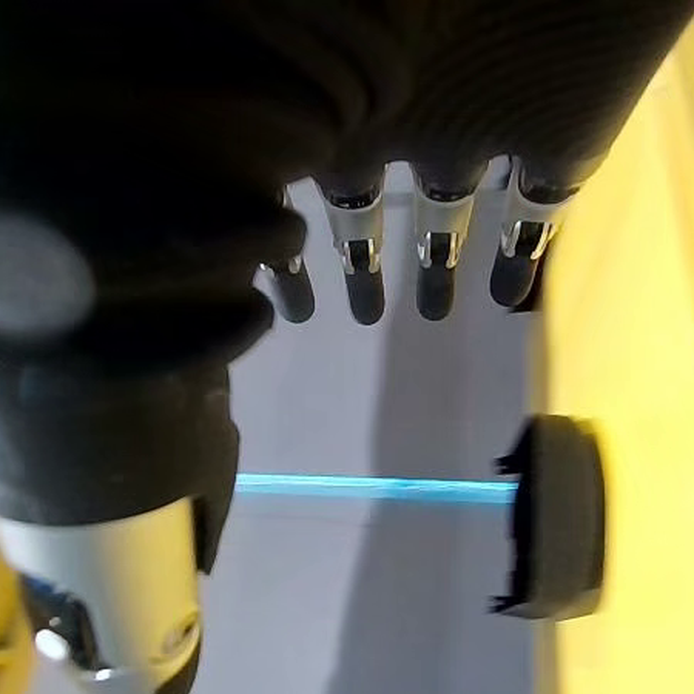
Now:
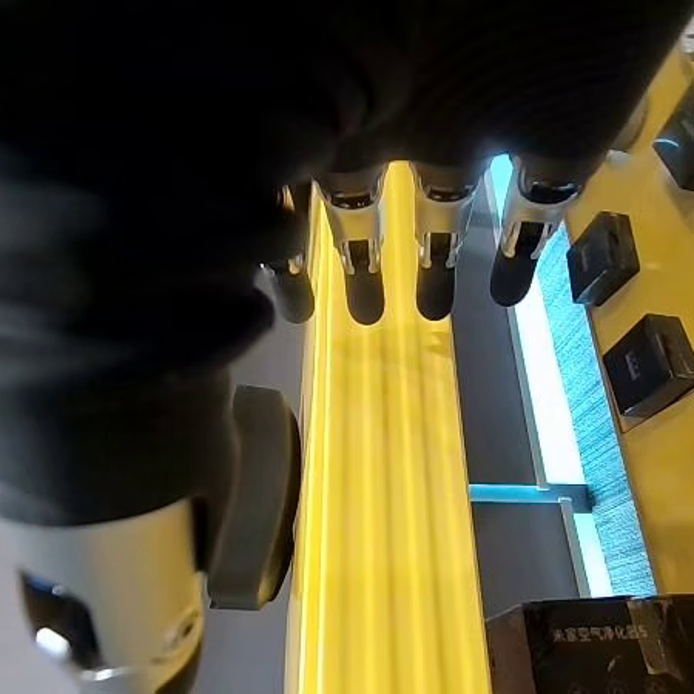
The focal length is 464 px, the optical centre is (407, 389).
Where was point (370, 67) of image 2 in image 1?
on the gripper
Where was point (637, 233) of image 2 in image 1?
out of view
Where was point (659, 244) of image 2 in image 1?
out of view
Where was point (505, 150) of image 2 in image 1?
on the gripper
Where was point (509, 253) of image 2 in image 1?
on the gripper
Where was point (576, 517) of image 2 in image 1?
out of view
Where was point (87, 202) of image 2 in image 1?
on the gripper
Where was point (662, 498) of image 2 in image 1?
out of view
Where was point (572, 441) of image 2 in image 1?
out of view
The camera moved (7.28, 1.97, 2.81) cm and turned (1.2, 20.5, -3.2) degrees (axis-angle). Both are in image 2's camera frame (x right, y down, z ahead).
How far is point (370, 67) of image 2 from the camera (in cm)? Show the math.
Match in image 1: it moves with the camera, so can't triangulate
Depth ≈ 4.9 cm
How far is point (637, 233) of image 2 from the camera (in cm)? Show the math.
Match in image 1: out of view, so can't triangulate
Depth ≈ 63.0 cm
